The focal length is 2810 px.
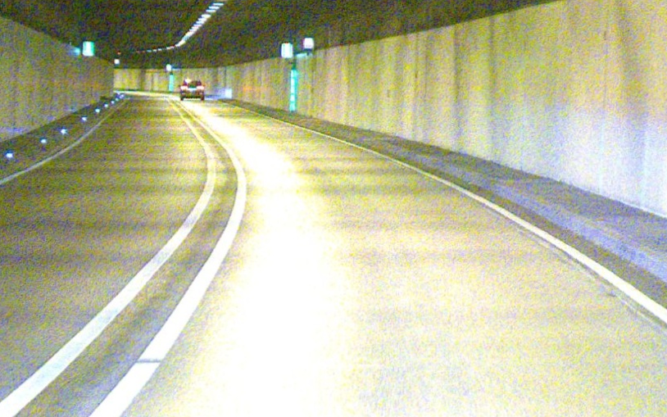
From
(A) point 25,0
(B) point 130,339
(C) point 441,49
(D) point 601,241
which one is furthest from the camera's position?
(C) point 441,49

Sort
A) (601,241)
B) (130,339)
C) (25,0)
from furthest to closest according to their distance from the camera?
(25,0) → (601,241) → (130,339)

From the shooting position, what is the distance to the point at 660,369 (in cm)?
1508

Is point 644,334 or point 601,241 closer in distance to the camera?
point 644,334

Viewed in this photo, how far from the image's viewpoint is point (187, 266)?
2305cm

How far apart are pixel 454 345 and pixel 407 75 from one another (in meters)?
61.7

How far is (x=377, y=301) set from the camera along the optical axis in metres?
19.6

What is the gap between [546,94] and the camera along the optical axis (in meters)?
45.3

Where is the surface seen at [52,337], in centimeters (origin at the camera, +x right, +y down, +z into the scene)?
(-166, 76, 1674)

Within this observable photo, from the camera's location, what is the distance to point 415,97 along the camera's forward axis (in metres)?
74.4

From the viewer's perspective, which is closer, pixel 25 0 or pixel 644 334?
pixel 644 334

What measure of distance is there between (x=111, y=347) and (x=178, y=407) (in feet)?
9.00

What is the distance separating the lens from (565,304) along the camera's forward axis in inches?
768

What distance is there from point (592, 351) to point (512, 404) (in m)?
2.73

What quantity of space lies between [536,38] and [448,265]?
76.9 ft

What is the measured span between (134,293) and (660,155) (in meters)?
12.8

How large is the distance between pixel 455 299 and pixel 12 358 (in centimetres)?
544

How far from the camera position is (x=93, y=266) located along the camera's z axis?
22924 mm

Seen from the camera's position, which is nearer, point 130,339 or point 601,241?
point 130,339

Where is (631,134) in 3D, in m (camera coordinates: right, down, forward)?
(3.67, -0.90, 34.52)

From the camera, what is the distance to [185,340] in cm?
1660

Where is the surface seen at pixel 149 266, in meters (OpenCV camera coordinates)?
(-1.50, 0.47, 23.08)

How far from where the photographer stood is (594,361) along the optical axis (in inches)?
614
